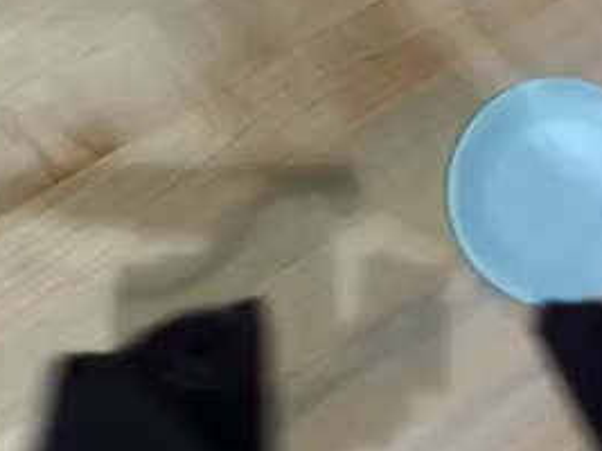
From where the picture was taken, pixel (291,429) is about 40.5 centimeters away.
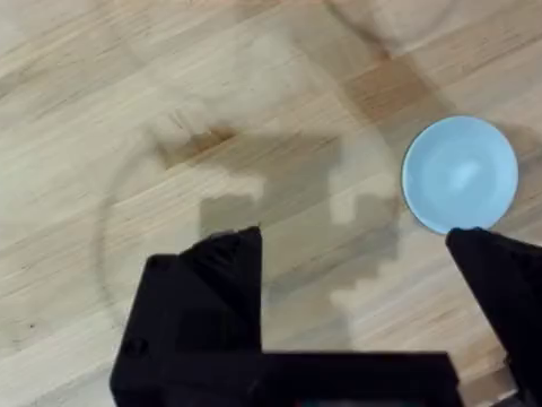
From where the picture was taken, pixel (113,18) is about 37.1 centimeters away.
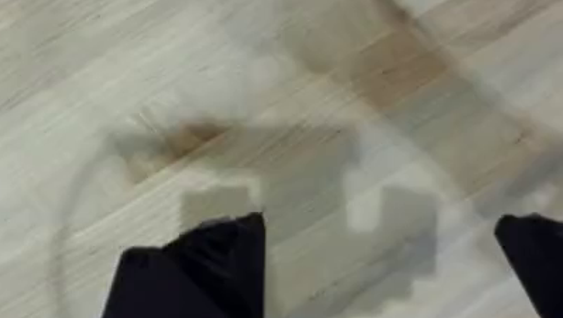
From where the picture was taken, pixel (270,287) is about 37.5 centimeters away.
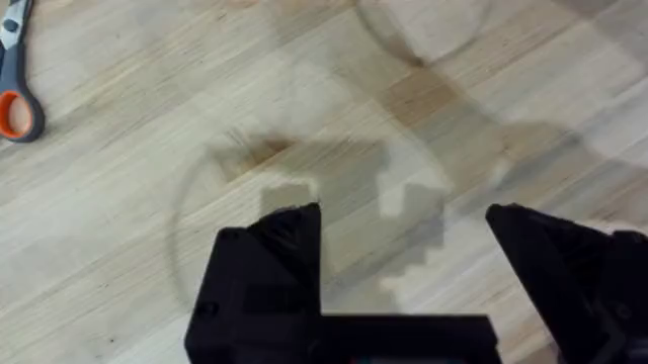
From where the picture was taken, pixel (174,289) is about 36.9 centimeters away.
